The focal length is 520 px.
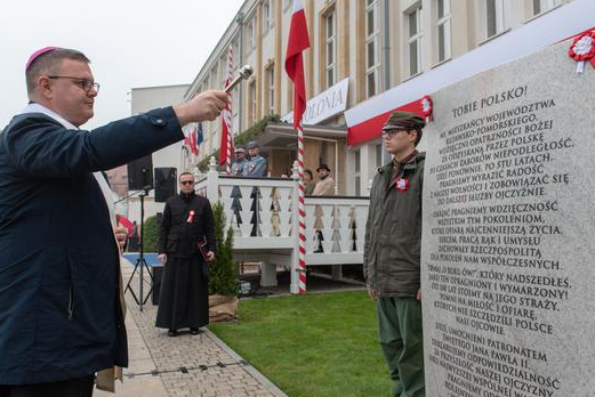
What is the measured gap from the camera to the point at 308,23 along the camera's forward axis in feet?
62.6

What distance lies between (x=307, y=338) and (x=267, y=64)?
2004 cm

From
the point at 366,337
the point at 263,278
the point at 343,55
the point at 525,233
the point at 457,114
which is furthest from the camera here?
the point at 343,55

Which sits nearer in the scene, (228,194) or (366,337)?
(366,337)

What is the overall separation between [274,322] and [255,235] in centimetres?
286

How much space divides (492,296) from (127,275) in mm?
15217

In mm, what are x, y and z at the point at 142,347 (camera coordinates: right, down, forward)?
(-1935, 1854, 6466)

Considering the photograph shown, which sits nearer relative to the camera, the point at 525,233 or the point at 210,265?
the point at 525,233

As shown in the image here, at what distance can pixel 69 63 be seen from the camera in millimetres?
2021

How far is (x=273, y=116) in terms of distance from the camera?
15244 mm

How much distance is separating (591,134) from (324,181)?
30.9 ft

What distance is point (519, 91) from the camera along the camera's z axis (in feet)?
7.42

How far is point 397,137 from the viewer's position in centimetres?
360

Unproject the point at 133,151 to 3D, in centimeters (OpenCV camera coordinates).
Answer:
(-56, -16, 174)

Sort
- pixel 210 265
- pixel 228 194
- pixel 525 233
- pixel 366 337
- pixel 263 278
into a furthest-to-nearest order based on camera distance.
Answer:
pixel 263 278, pixel 228 194, pixel 210 265, pixel 366 337, pixel 525 233

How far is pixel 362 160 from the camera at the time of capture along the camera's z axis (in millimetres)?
15228

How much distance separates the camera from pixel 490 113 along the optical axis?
243cm

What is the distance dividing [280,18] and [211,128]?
1468cm

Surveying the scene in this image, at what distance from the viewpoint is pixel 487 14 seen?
37.3 ft

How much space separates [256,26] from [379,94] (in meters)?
14.1

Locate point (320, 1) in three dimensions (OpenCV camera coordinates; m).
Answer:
(0.82, -7.14, 18.71)

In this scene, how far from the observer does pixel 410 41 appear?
13949mm

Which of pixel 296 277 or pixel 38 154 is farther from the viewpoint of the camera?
pixel 296 277
